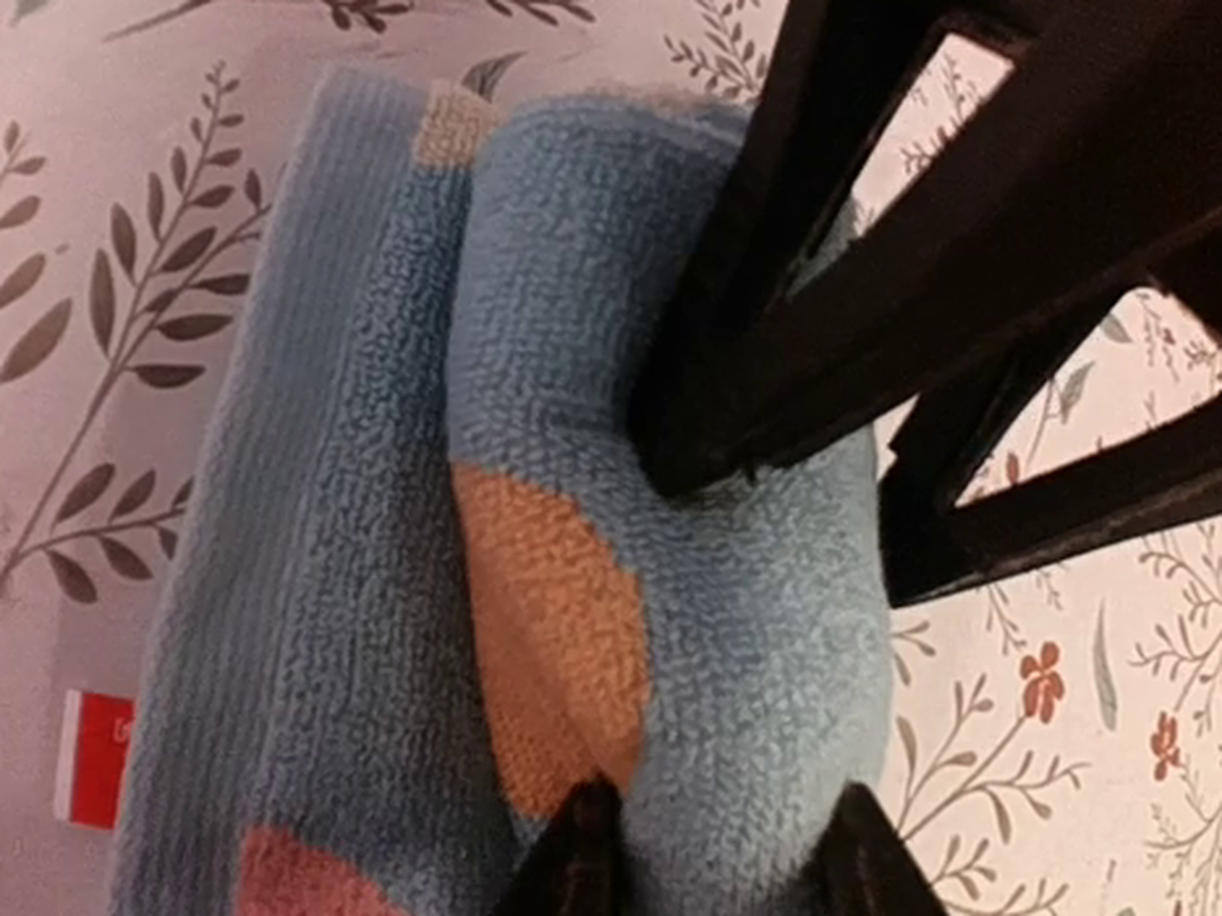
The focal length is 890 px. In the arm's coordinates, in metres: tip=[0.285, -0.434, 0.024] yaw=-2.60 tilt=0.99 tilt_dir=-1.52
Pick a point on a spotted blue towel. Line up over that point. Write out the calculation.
Spotted blue towel: pixel (440, 616)
Going straight down, the gripper lands at: (718, 818)
Offset right in the image: about -0.031 m
Offset up in the image: about 0.022 m
Image right, in the arm's axes = (cos(yaw), sin(yaw)) = (cos(-2.60), sin(-2.60)) = (-0.857, -0.516)
Image up, in the arm's axes = (-sin(yaw), cos(yaw)) = (0.516, -0.857)
Move = offset right * image right + offset up * image up = -0.031 * (-0.857, -0.516) + 0.022 * (0.516, -0.857) = (0.038, -0.003) m
Goal = tip + move = (0.285, -0.434) + (0.038, -0.003) = (0.323, -0.437) m
Length of the move = sqrt(0.038^2 + (-0.003)^2) = 0.038 m
Lined up already (within 0.02 m)? 0.038 >= 0.02, so no
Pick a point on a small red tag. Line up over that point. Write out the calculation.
Small red tag: pixel (98, 721)
Going straight down, the gripper lands at: (718, 818)
Offset right in the image: about -0.068 m
Offset up in the image: about 0.006 m
Image right, in the arm's axes = (cos(yaw), sin(yaw)) = (cos(-2.60), sin(-2.60)) = (-0.857, -0.516)
Image up, in the arm's axes = (-sin(yaw), cos(yaw)) = (0.516, -0.857)
Move = offset right * image right + offset up * image up = -0.068 * (-0.857, -0.516) + 0.006 * (0.516, -0.857) = (0.061, 0.030) m
Goal = tip + move = (0.285, -0.434) + (0.061, 0.030) = (0.346, -0.404) m
Length of the move = sqrt(0.061^2 + 0.030^2) = 0.068 m
Lined up already (within 0.02 m)? 0.068 >= 0.02, so no
